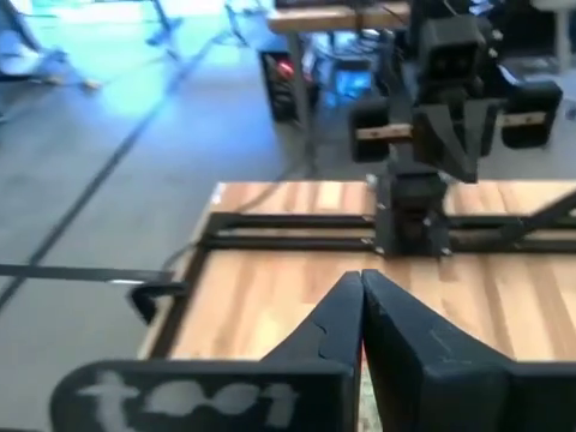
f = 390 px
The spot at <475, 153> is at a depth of 29.4 cm.
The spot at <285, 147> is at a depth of 252.5 cm.
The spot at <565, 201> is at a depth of 52.9 cm.
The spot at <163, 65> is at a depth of 381.2 cm.
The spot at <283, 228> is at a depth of 73.1 cm.
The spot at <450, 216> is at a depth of 65.5 cm.
